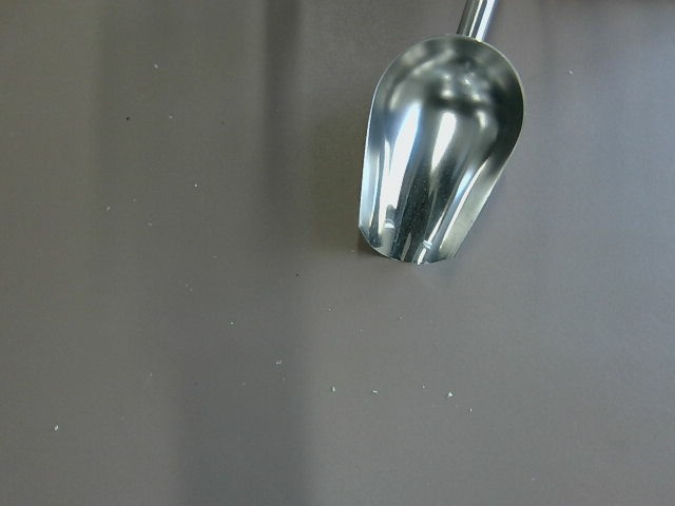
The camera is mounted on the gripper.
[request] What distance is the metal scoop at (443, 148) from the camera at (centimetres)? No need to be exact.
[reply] 32 cm
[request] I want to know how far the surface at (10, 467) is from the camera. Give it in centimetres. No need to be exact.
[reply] 34 cm
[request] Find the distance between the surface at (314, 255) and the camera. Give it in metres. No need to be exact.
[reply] 0.34 m
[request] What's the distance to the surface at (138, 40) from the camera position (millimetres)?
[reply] 353 mm
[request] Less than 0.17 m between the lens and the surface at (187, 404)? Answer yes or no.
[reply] no
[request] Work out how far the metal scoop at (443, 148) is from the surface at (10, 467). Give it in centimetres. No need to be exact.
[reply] 37 cm
